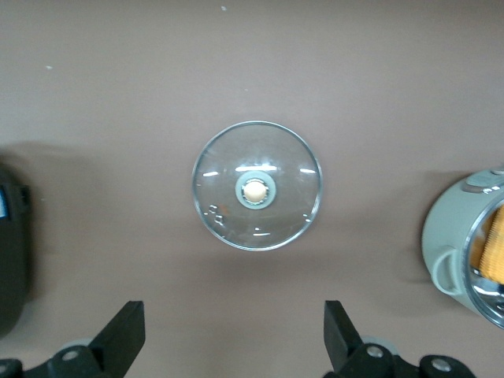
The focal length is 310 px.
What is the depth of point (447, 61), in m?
0.53
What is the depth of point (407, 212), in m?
0.57
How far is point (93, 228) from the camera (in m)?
0.59
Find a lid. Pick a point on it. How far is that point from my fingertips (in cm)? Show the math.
Where the fingertips would meet: at (235, 307), depth ~ 16.4 cm
Lid: at (257, 175), depth ~ 56.2 cm
Forward = object depth - fingertip depth = 56.2 - 16.4 = 39.8 cm
Right of the fingertips ~ 1.7 cm
Down from the fingertips ~ -9.4 cm
Straight-line distance = sqrt(forward**2 + right**2 + down**2) = sqrt(39.8**2 + 1.7**2 + (-9.4)**2) = 40.9 cm
